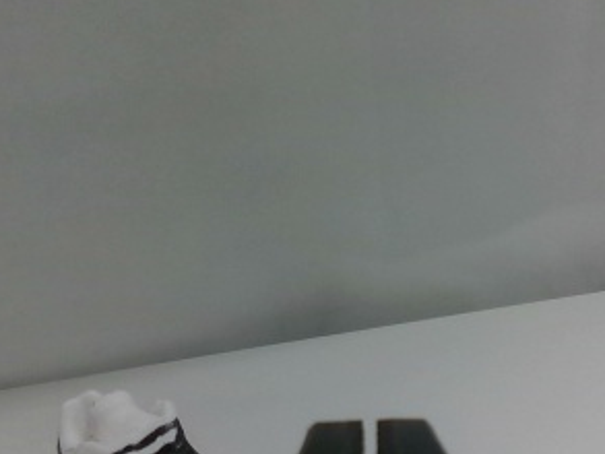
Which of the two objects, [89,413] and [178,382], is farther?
[178,382]

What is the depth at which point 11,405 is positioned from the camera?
60.1 centimetres

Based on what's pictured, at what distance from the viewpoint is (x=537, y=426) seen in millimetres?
483

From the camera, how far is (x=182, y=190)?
0.59 meters

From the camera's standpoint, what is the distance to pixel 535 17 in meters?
0.57

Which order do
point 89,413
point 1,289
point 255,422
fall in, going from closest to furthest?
point 89,413, point 255,422, point 1,289

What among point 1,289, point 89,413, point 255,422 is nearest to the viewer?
point 89,413

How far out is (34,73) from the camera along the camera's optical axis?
55.5 centimetres

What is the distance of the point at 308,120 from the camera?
0.58m

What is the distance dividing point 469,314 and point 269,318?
0.13 metres

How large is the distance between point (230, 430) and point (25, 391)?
16.7cm

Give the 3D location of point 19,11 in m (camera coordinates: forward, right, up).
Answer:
(0.542, -0.160, 0.123)

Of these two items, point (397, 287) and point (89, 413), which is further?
point (397, 287)

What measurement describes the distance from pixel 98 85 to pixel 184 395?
0.19m

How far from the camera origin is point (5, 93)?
1.829ft

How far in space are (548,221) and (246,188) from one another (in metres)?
0.20

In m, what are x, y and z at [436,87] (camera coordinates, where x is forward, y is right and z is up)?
(0.581, 0.084, 0.087)

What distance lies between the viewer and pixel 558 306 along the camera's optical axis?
604 millimetres

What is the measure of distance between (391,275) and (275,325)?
85 millimetres

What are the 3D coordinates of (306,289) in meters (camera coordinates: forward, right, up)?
(0.622, 0.003, -0.042)

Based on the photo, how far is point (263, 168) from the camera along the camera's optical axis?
58.9 cm

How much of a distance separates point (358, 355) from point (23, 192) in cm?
22.9
